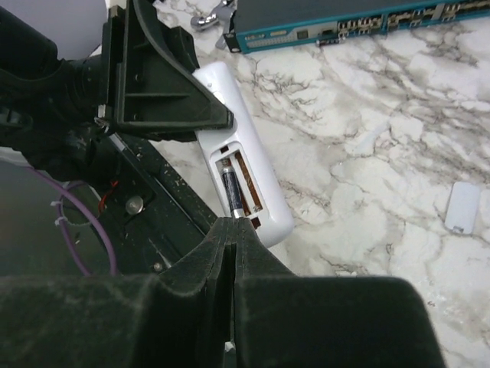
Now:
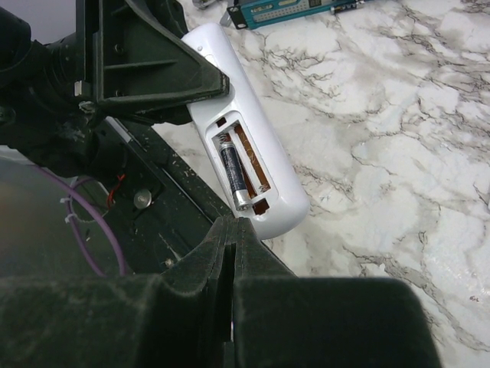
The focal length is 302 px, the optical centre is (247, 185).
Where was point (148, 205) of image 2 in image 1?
[139, 211]
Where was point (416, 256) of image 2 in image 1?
[384, 265]
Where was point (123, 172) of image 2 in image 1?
[116, 179]
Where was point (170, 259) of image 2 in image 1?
[158, 263]
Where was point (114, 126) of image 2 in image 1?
[111, 136]
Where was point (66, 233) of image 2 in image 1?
[55, 236]
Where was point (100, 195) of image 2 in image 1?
[92, 199]
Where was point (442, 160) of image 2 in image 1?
[408, 181]
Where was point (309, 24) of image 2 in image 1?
[297, 54]
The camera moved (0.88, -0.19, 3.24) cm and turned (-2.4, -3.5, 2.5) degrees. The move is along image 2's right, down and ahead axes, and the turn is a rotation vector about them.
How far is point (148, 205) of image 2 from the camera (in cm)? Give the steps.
Same point in image 1: (139, 211)
Lens distortion: small
Corrected for the turn = (139, 211) rotated by (2.4, 3.5, -2.5) degrees = (161, 202)
Parallax in x = 161 - 148 = 13 px
Pixels from centre = 161 - 247 = -86 px
Depth = (focal length × move right - pixels from centre × move ahead) / parallax = (302 × 0.88 - (-86) × 3.24) / 13 = (265.76 - (-278.64)) / 13 = 544.4 / 13 = 41.9 cm
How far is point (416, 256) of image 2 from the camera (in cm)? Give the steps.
Same point in image 1: (384, 265)
Lens distortion: small
Corrected for the turn = (384, 265) rotated by (2.4, 3.5, -2.5) degrees = (409, 247)
Parallax in y = 247 - 256 = -9 px, too small to triangulate
Depth ≈ 30.7 cm
